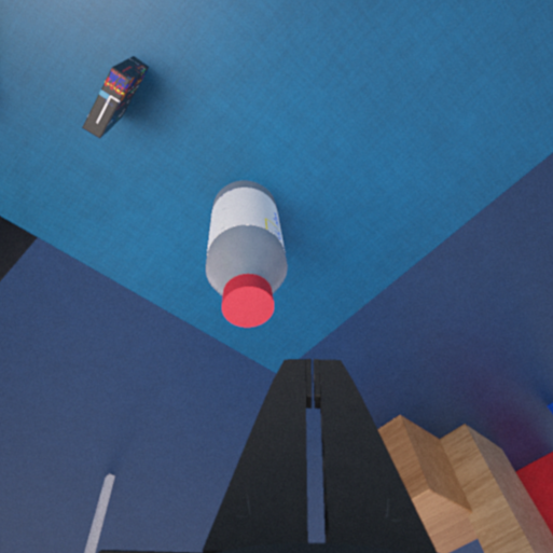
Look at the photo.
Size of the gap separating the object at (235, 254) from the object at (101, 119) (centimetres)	8.9
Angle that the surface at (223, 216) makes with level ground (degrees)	90
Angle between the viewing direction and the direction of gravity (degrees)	35
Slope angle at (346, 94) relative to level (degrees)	0
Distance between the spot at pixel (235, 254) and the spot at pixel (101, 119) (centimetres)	11.2
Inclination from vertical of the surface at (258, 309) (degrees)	90
